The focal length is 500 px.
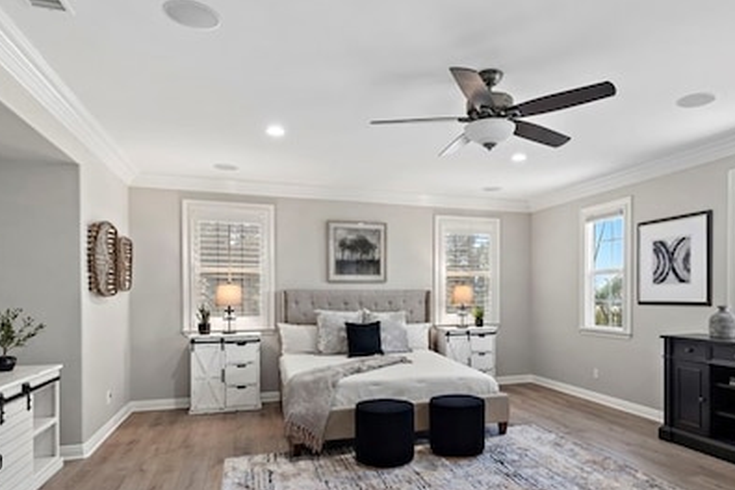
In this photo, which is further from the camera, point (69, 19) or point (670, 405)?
point (670, 405)

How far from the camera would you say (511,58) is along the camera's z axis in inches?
119

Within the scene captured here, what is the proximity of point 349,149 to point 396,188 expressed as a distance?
180 cm

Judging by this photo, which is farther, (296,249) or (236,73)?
(296,249)

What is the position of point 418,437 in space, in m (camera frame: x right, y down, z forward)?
(0.48, 1.79, 4.48)

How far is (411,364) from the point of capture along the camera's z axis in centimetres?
490

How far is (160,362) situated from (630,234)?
218 inches

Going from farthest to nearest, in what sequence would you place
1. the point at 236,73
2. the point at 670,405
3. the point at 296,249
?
the point at 296,249
the point at 670,405
the point at 236,73

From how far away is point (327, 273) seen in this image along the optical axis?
6.57 m

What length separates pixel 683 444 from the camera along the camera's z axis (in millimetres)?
3968

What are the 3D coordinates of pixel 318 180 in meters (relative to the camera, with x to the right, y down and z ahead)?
(-0.56, -0.73, 6.31)

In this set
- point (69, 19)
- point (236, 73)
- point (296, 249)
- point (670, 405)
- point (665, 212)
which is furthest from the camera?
point (296, 249)

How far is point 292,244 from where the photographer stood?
6492 millimetres

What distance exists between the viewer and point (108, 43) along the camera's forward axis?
309cm

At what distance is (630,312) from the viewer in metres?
5.34

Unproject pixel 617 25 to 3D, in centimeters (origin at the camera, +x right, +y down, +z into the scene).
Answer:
(131, -113, 265)

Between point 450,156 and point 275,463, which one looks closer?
point 275,463

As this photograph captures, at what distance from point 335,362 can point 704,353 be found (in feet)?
11.0

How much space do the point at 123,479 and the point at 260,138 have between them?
294cm

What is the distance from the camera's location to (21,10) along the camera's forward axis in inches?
110

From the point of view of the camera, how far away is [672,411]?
13.6 ft

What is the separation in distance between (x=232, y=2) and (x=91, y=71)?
53.2 inches

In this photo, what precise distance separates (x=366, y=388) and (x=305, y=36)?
269cm
